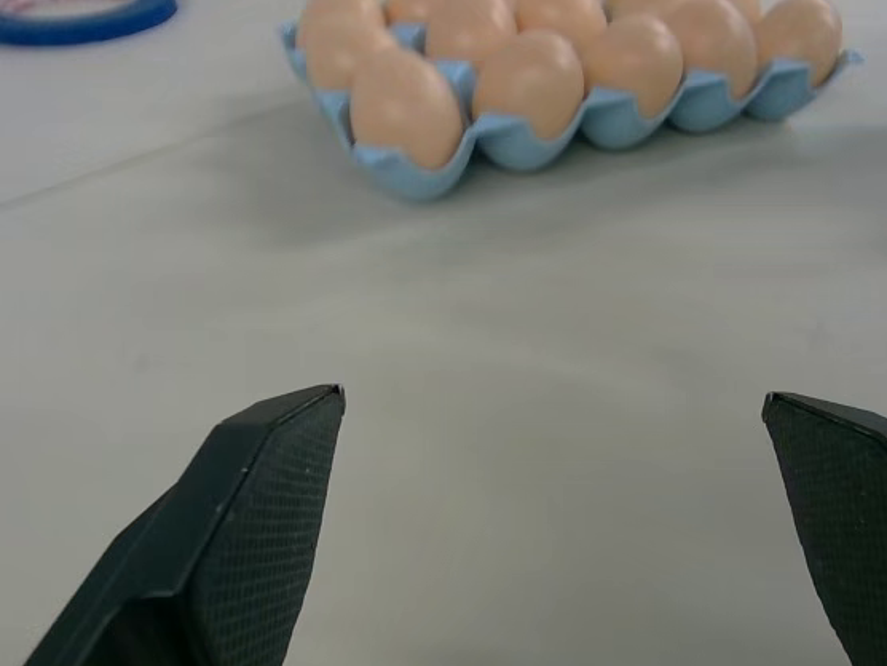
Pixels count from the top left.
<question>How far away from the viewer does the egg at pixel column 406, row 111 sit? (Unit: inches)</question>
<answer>Relative to the camera, the egg at pixel column 406, row 111 sits at a depth of 8.3 inches.</answer>
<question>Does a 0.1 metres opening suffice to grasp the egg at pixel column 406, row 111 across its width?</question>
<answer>yes</answer>
